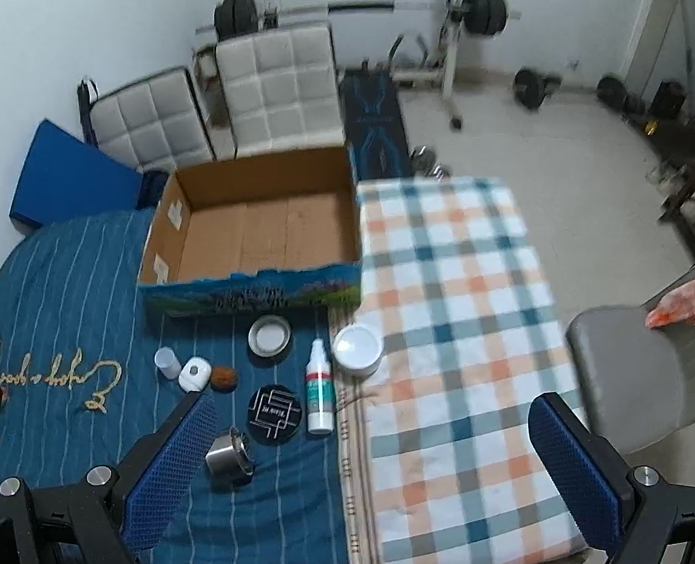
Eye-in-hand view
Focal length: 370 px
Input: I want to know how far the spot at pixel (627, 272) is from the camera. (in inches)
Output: 53.1
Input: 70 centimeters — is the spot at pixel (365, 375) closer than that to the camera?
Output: yes
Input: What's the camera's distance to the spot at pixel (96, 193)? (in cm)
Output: 82.7
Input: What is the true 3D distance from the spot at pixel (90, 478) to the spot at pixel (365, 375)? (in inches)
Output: 16.6
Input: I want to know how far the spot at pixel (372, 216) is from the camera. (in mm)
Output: 628
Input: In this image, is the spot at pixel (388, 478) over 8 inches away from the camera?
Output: yes
